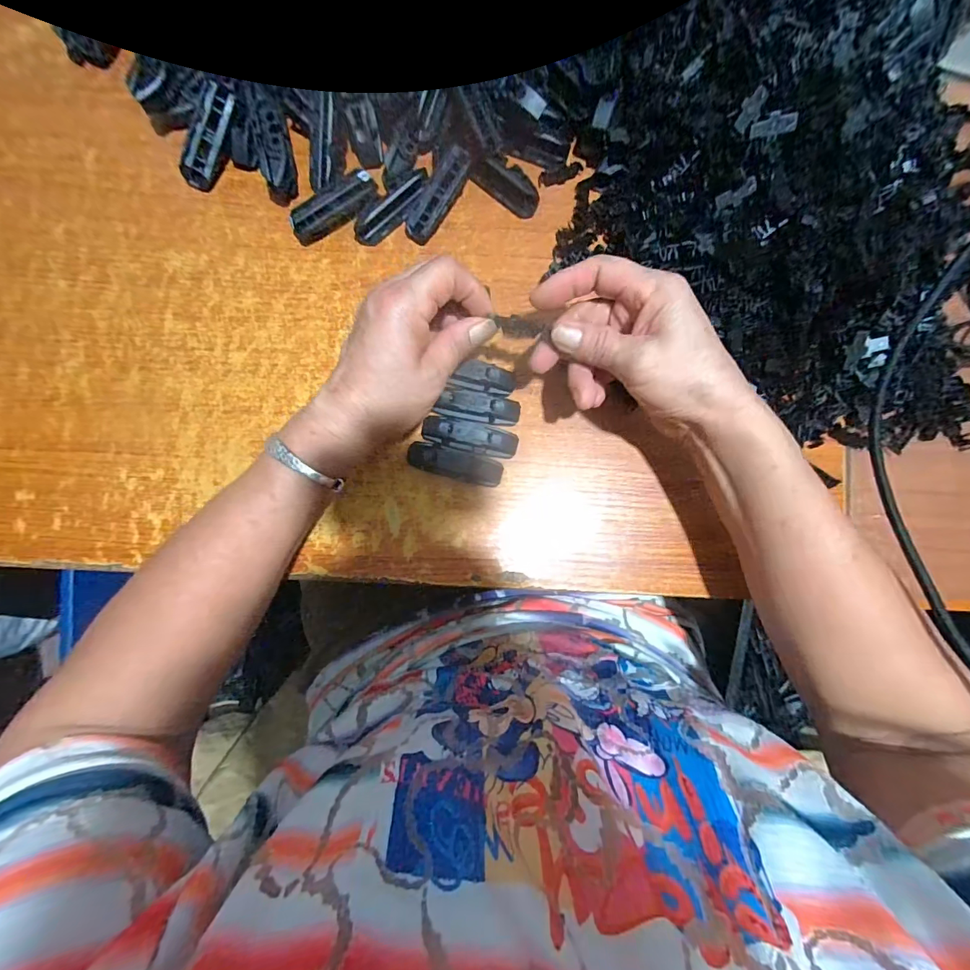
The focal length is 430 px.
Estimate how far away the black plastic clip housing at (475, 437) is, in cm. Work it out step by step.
Endpoints: (423, 423), (517, 446)
Real size: about 7.5 cm
Size in the image = sqrt((517 - 423)^2 + (446 - 423)^2) = 97 px
Distance = focal length * real size / size in the image = 430 * 7.5 / 97 = 33.2 cm
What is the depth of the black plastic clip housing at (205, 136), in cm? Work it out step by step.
Endpoints: (222, 83), (195, 190)
Real size: about 8.5 cm
Size in the image = sqrt((222 - 195)^2 + (190 - 83)^2) = 110 px
Distance = focal length * real size / size in the image = 430 * 8.5 / 110 = 33.2 cm
